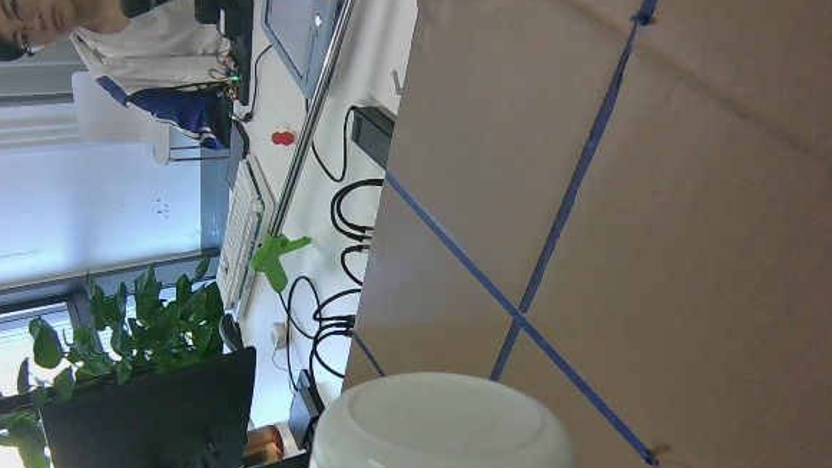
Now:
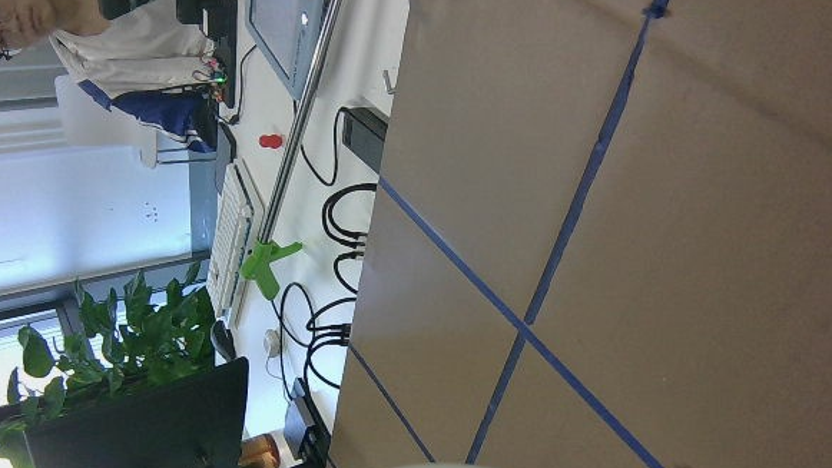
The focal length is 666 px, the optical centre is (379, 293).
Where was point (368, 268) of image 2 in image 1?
[374, 260]
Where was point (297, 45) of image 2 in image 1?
[310, 45]
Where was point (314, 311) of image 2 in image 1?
[320, 302]
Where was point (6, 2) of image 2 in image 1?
[29, 0]
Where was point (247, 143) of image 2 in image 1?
[259, 140]
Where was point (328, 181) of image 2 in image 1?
[337, 176]
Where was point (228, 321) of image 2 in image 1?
[236, 314]
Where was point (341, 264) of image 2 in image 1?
[348, 256]
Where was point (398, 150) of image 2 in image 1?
[405, 147]
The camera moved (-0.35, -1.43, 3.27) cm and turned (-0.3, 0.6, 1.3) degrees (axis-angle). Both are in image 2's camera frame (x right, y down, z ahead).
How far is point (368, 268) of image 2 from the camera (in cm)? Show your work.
Same point in image 1: (374, 260)
Lens distortion: small
With the camera's turn undone = (374, 260) rotated by (0.3, -0.6, -1.3) degrees = (366, 257)
Disparity in y = 257 - 268 = -11 px
Pixels from centre = 257 - 293 = -36 px
Depth = (focal length * move down - pixels from centre * move ahead) / disparity = (666 * (-1.43) - (-36) * 3.27) / (-11) = (-952.38 - (-117.72)) / (-11) = -834.66 / (-11) = 75.9 cm
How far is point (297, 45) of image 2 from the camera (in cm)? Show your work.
Same point in image 1: (310, 45)
Lens distortion: small
With the camera's turn undone = (310, 45) rotated by (0.3, -0.6, -1.3) degrees = (297, 42)
Disparity in y = 42 - 45 = -3 px, too small to triangulate
Estimated depth: about 87.5 cm
